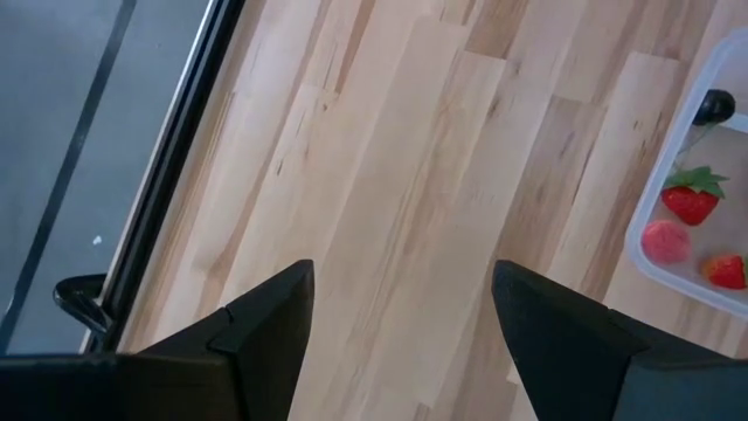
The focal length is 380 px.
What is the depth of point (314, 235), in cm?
35.3
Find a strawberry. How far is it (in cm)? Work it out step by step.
Location: (692, 193)
Opposite edges: (674, 212), (711, 171)
Size in the image = √((711 - 674)² + (212 - 171)²) = 55 px
Real size ≈ 3.7 cm
Depth = focal length · real size / size in the image = 380 · 3.7 / 55 = 25.6 cm
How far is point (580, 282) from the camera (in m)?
0.295
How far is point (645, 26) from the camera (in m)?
0.298
